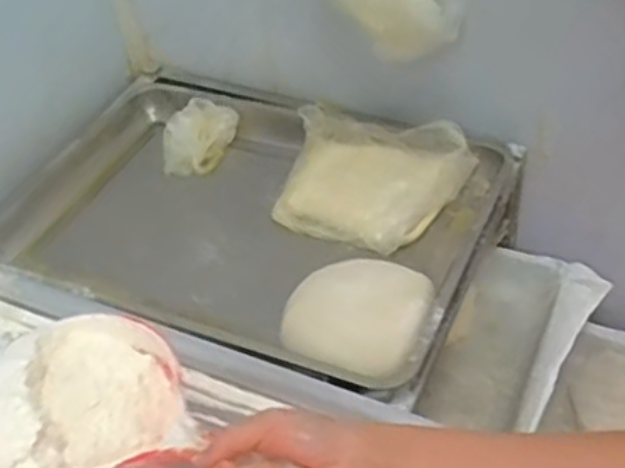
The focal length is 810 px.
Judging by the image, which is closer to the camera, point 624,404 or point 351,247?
point 351,247

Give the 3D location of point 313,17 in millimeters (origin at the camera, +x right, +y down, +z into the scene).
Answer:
(2, -296, 1100)

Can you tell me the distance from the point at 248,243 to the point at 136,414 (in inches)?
17.24

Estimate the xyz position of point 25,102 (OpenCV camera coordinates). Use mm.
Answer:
(-415, -191, 1194)

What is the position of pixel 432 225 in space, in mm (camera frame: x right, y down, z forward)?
(153, -11, 1026)

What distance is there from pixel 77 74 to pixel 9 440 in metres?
0.797

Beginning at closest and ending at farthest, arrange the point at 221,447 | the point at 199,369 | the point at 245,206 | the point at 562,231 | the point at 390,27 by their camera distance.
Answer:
the point at 221,447, the point at 199,369, the point at 390,27, the point at 245,206, the point at 562,231

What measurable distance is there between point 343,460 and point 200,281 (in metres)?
0.556

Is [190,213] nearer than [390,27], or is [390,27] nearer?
[390,27]

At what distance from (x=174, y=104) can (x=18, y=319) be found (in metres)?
0.510

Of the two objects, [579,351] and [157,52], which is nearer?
[579,351]

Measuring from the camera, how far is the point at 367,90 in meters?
1.161

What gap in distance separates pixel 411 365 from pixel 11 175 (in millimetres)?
675

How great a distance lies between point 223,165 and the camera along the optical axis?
3.910 feet

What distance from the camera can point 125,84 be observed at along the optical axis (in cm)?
134.8

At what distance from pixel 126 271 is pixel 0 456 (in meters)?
0.501

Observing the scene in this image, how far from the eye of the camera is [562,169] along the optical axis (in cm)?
114.8

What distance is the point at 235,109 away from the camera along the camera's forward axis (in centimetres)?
124.4

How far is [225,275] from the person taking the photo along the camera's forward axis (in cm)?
104.6

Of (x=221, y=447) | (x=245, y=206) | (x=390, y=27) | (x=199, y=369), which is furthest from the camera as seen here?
(x=245, y=206)

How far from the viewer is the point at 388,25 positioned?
3.301 feet

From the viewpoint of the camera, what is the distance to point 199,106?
49.11 inches

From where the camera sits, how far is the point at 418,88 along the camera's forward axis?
1.104 meters
